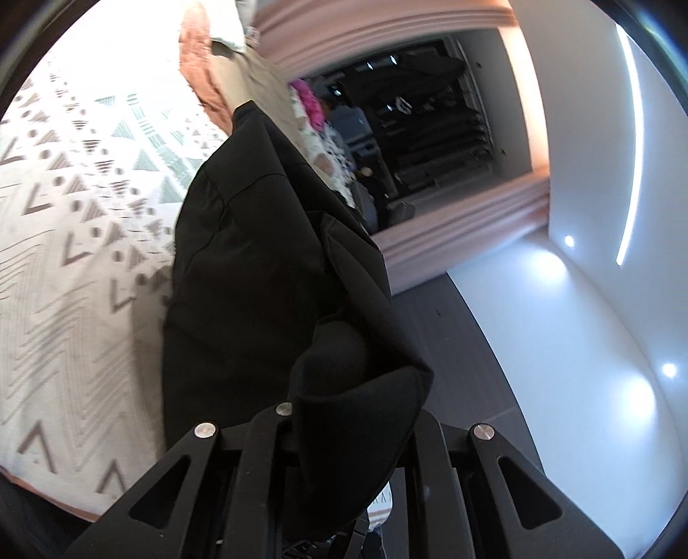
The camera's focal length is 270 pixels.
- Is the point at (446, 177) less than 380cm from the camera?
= yes
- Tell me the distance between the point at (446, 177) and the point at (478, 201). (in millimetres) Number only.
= 428
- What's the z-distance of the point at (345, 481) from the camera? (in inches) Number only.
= 2.4
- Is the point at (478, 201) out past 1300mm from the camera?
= yes
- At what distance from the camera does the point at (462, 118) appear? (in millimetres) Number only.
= 1643
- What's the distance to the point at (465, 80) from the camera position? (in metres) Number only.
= 1.566
